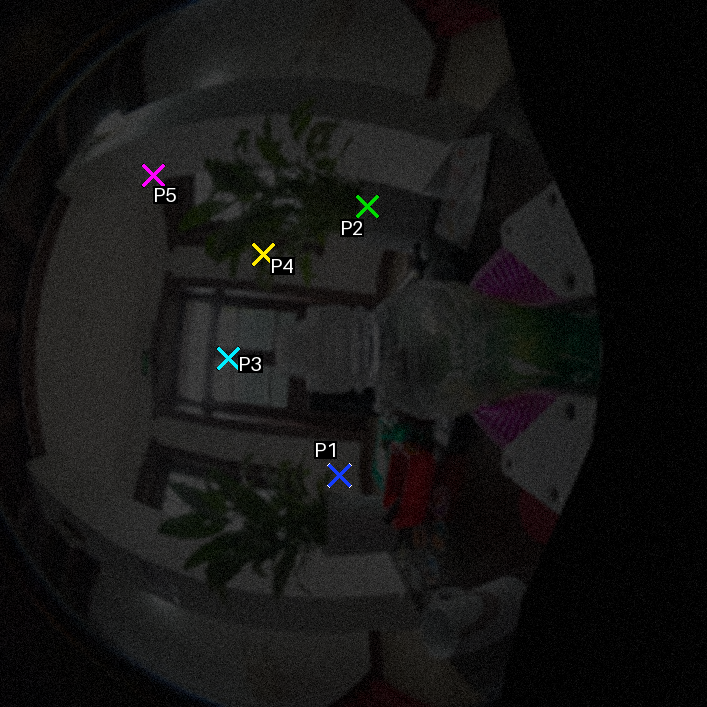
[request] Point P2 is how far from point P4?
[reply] approx. 0.326 m
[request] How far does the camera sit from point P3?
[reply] approx. 3.470 m
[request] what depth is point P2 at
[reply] approx. 0.497 m
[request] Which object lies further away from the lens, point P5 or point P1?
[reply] point P1
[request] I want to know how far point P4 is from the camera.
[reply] approx. 0.680 m
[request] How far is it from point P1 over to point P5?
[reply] approx. 3.741 m
